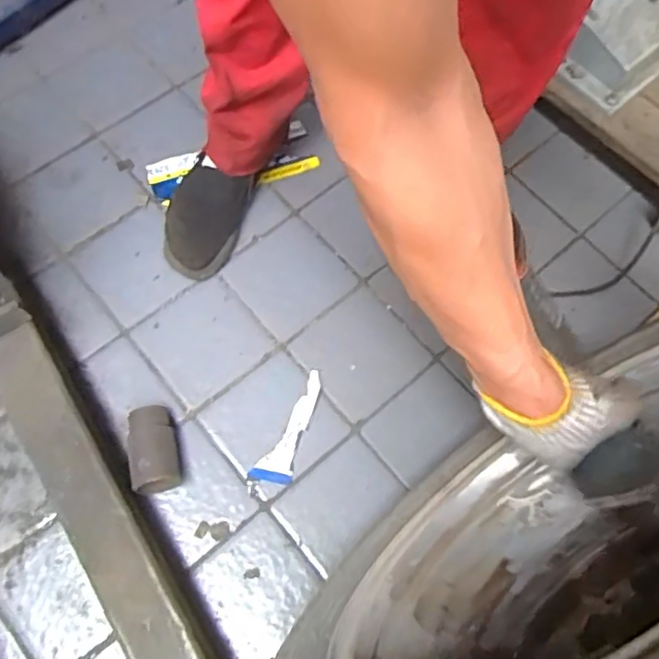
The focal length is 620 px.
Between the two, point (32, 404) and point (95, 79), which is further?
point (95, 79)

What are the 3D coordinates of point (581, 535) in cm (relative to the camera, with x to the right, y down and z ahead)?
(26.2, 21.4, 65.0)

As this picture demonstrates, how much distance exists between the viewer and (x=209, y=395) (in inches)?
33.15

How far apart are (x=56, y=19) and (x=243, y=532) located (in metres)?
0.912

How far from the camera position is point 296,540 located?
0.768 meters

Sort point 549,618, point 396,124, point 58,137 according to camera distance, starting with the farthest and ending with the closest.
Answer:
point 58,137, point 549,618, point 396,124

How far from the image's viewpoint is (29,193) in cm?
93.9

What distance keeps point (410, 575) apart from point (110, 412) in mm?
444

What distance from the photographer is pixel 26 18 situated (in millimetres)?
1038

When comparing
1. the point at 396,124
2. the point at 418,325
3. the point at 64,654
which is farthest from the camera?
the point at 418,325

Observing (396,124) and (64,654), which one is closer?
(396,124)

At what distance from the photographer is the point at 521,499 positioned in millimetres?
666

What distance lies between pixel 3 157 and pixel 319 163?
0.490m

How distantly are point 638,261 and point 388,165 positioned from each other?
2.434ft

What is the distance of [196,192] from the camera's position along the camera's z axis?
894 mm

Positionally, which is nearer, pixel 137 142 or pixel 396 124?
pixel 396 124

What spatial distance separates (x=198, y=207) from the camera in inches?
35.06

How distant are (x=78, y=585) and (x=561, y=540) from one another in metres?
0.555

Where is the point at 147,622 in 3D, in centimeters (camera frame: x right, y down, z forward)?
(-18.8, 30.4, 64.7)

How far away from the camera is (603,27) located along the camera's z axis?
2.913 feet

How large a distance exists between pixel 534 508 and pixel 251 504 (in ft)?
1.118

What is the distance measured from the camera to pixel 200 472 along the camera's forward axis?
2.620 ft

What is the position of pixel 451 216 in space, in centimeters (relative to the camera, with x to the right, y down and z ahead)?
(6.7, -6.2, 34.1)
